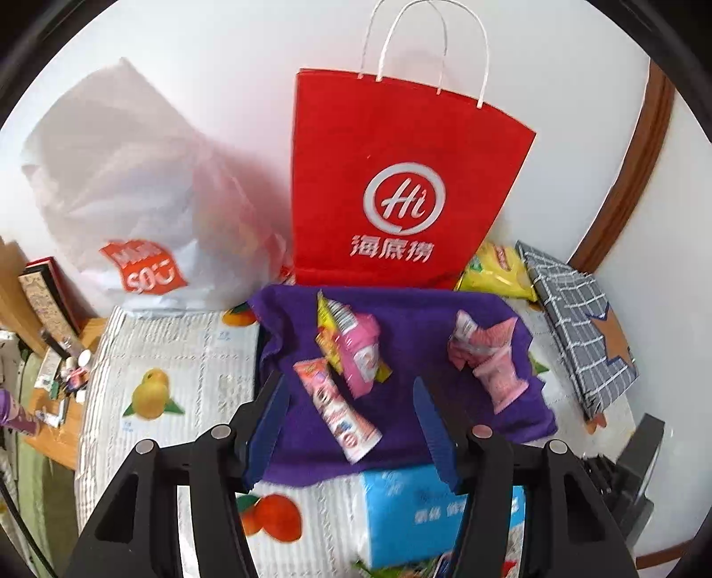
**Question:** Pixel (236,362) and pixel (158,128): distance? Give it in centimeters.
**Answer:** 25.1 centimeters.

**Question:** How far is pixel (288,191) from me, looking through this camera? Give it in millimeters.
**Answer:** 353 millimeters.

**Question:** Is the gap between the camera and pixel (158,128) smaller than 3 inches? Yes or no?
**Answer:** No.

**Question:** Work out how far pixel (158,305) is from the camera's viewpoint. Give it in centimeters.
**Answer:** 27.1 centimeters.

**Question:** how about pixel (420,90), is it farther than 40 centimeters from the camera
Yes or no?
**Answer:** No.

